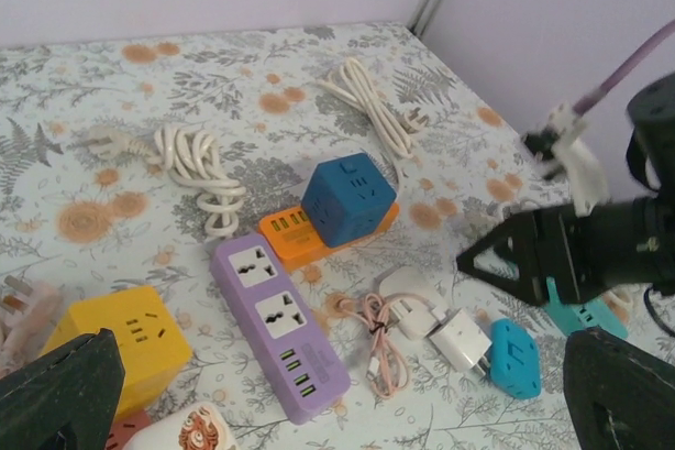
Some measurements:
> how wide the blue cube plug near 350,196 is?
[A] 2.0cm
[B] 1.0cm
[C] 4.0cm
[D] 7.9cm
D
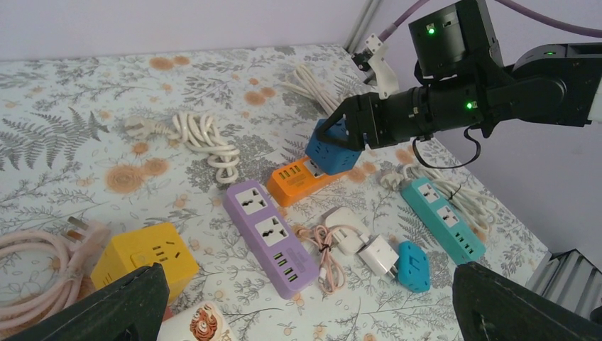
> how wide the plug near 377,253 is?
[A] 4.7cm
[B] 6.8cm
A
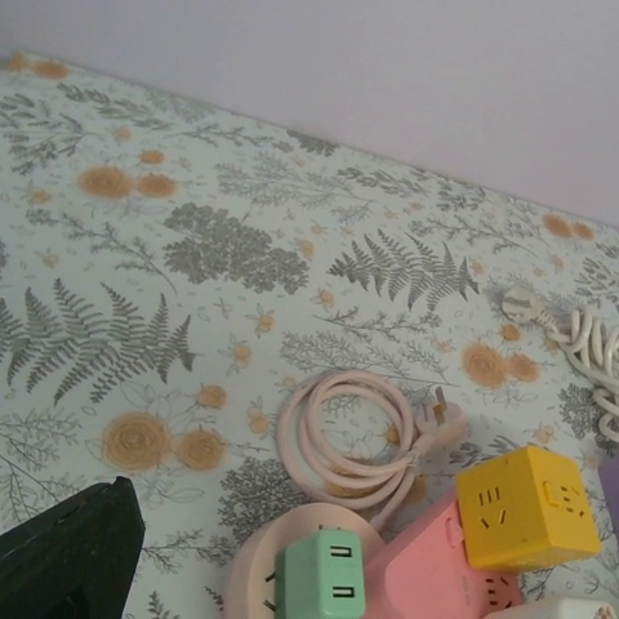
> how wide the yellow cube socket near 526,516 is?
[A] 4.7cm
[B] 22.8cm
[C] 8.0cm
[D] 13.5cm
C
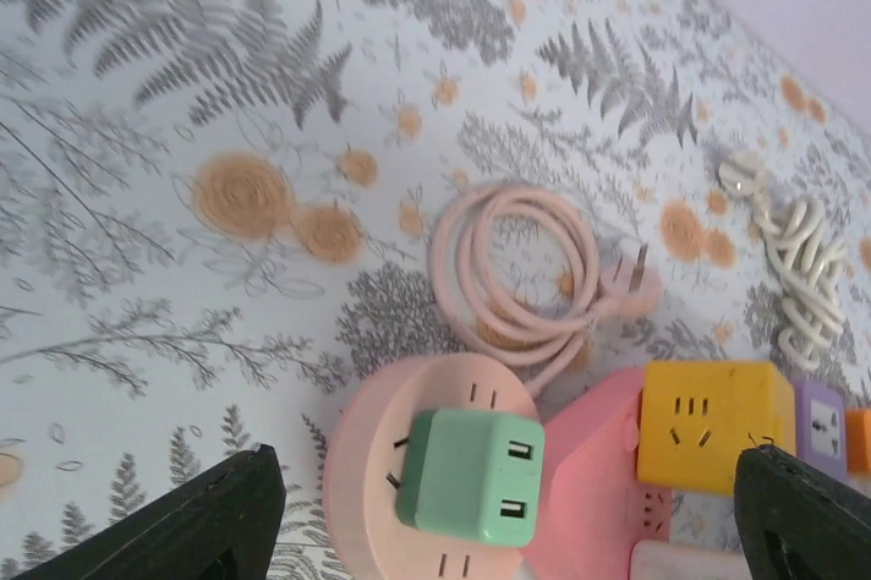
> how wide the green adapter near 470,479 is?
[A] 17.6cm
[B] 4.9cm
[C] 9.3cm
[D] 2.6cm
B
